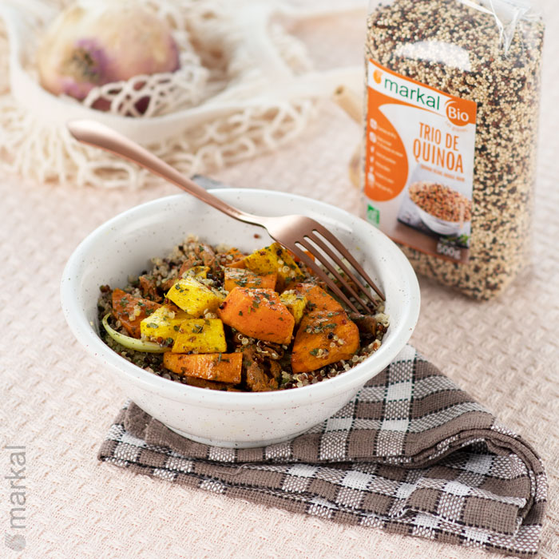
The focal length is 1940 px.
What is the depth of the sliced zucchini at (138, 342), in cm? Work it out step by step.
Edges: (102, 318), (162, 353)
Actual size ≈ 3.1 cm
Size in the image = √((162 - 102)² + (353 - 318)²) = 69 px
Depth = focal length · actual size / size in the image = 1940 · 3.1 / 69 = 87.2 cm
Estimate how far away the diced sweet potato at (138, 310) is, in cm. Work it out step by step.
Edges: (114, 289), (160, 307)
Actual size ≈ 2.2 cm
Size in the image = √((160 - 114)² + (307 - 289)²) = 49 px
Depth = focal length · actual size / size in the image = 1940 · 2.2 / 49 = 87.1 cm
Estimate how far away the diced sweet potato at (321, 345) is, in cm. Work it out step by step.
Edges: (293, 343), (359, 342)
Actual size ≈ 3.0 cm
Size in the image = √((359 - 293)² + (343 - 342)²) = 66 px
Depth = focal length · actual size / size in the image = 1940 · 3.0 / 66 = 88.2 cm
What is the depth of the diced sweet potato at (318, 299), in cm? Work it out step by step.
Edges: (293, 287), (344, 311)
Actual size ≈ 2.5 cm
Size in the image = √((344 - 293)² + (311 - 287)²) = 56 px
Depth = focal length · actual size / size in the image = 1940 · 2.5 / 56 = 86.6 cm
